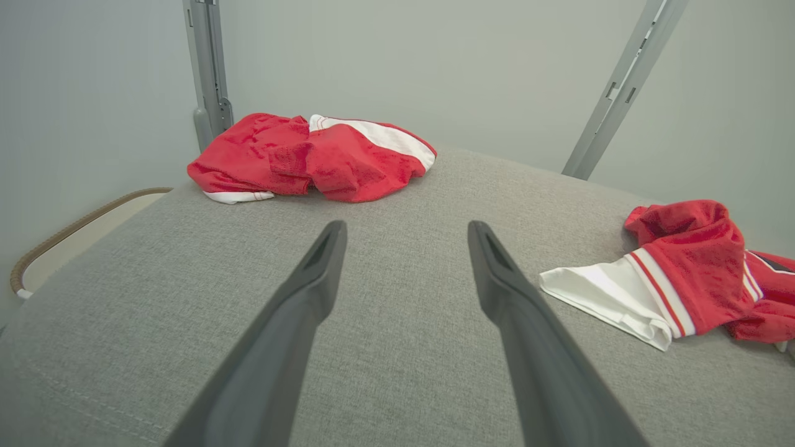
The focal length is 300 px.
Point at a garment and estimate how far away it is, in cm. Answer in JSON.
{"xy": [277, 156], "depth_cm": 27.9}
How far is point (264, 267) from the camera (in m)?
0.237
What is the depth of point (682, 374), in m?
0.217
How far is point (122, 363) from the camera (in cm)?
17.6
